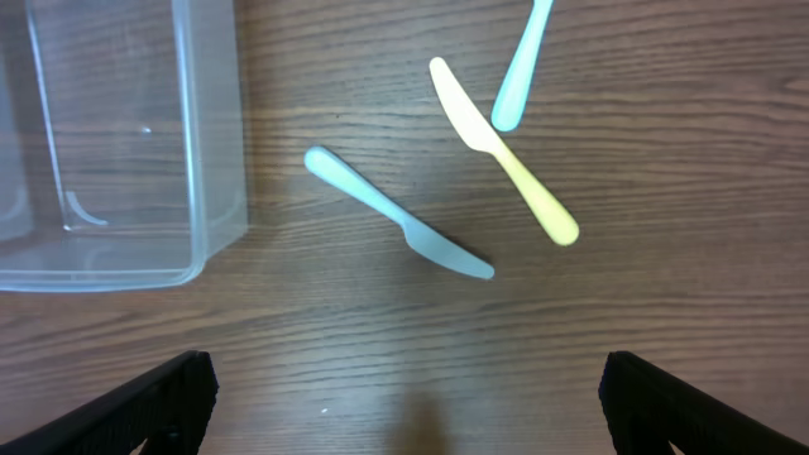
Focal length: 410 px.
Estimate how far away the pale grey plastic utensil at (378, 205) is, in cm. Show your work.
Actual size ≈ 16.9 cm
Endpoints: (306, 154), (480, 277)
Size in the image = sqrt((480 - 306)^2 + (277 - 154)^2) = 213 px
Depth = focal length * actual size / size in the image = 410 * 16.9 / 213 = 32.5 cm
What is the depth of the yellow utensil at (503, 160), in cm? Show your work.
Actual size ≈ 17.0 cm
Endpoints: (431, 73), (571, 243)
Size in the image = sqrt((571 - 431)^2 + (243 - 73)^2) = 220 px
Depth = focal length * actual size / size in the image = 410 * 17.0 / 220 = 31.7 cm
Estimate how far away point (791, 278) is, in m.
0.320
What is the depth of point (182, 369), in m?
0.083
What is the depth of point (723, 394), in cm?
34.0
